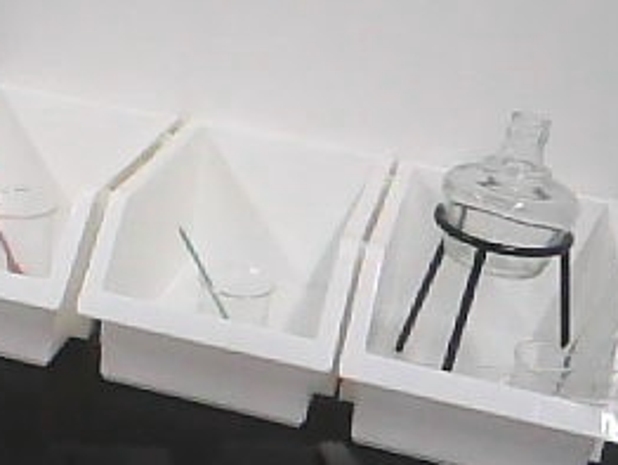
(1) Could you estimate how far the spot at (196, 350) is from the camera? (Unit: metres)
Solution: 0.675
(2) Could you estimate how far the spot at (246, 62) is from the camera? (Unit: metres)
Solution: 0.827
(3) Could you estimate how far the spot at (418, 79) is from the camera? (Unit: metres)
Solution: 0.811
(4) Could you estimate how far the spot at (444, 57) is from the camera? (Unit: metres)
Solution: 0.803
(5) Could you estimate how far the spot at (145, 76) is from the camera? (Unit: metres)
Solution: 0.844
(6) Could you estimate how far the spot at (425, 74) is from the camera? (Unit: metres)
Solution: 0.809
